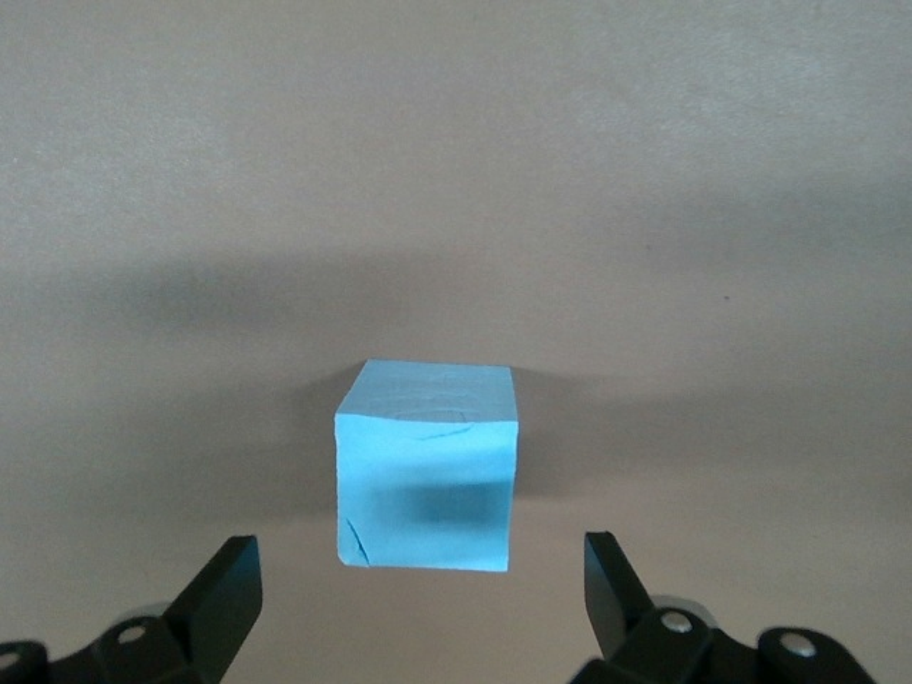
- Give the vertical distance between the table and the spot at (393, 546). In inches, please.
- 2.3 inches
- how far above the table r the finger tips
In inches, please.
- 3.1 inches
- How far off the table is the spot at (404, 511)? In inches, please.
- 2.3 inches
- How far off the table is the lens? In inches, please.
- 8.7 inches
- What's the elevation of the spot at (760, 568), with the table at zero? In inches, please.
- 0.0 inches
